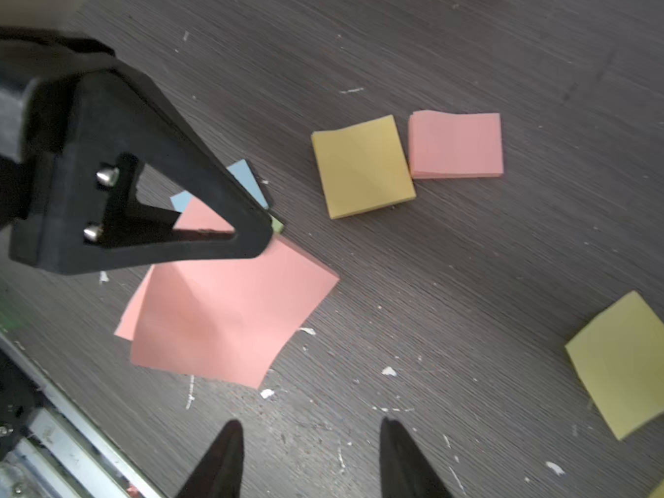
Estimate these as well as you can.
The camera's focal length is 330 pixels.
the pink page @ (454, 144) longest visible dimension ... 7.8 centimetres.
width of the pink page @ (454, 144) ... 5.1 centimetres.
